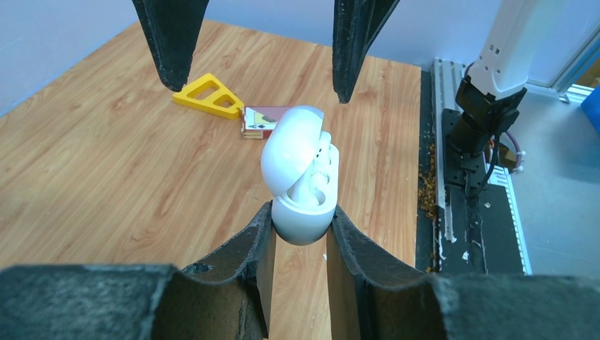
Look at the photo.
[INFO] Euclidean distance pixel (442, 65) to the white charging case at (301, 183) (cm): 77.8
[INFO] measured distance pixel (202, 202) to pixel (45, 37) (cm): 44.6
[INFO] distance from pixel (560, 147) to pixel (354, 261) (cm): 72.0
[INFO] the white charging case at (301, 183) depth (from camera) (cm): 11.0
[INFO] pixel (241, 173) camera depth (cm): 48.7
[INFO] pixel (442, 65) or pixel (202, 202) farther away: pixel (442, 65)
[INFO] pixel (560, 147) depth (cm): 59.9
[INFO] estimated depth of pixel (45, 37) (cm): 55.1
